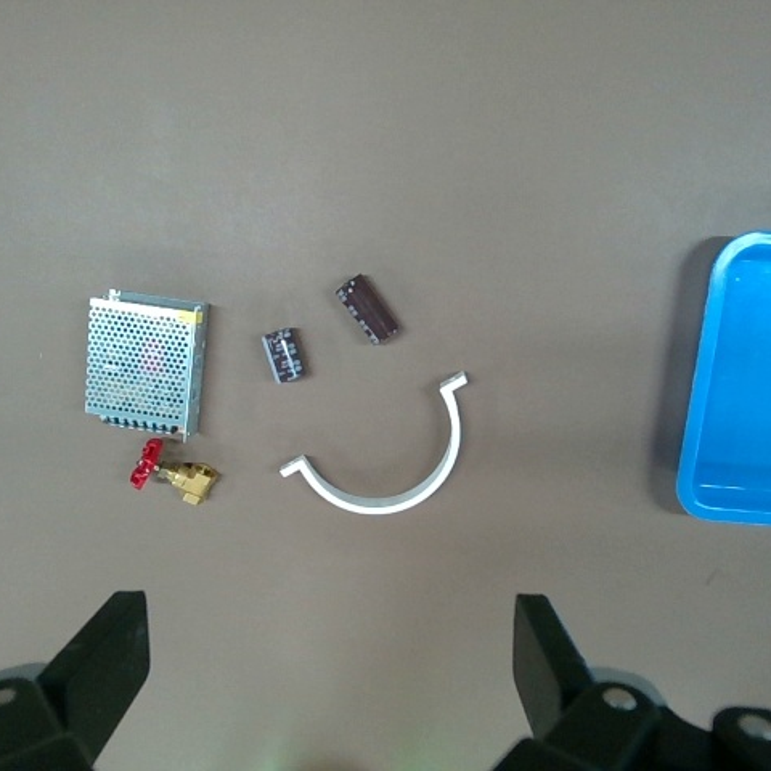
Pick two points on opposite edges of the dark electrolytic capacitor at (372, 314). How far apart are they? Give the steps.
Real size ≈ 6.3 cm
Opposite edges: (347, 281), (389, 336)
Size in pixels = √((389 - 347)² + (336 - 281)²) = 69 px
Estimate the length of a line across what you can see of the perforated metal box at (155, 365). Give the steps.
Real size ≈ 10.8 cm
Opposite edges: (86, 360), (202, 369)
Size in pixels = √((202 - 86)² + (369 - 360)²) = 116 px
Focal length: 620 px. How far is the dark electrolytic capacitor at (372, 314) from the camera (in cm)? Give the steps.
Distance = focal length × real size / size in pixels = 620 × 6.3 / 69 = 56.6 cm
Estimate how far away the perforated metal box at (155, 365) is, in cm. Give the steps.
Distance = focal length × real size / size in pixels = 620 × 10.8 / 116 = 57.7 cm
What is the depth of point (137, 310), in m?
0.562
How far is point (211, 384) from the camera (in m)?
0.609
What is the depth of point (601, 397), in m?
0.591
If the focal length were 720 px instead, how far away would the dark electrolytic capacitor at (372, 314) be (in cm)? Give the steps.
Distance = focal length × real size / size in pixels = 720 × 6.3 / 69 = 65.7 cm
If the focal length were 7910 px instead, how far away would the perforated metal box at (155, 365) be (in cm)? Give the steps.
Distance = focal length × real size / size in pixels = 7910 × 10.8 / 116 = 736.4 cm
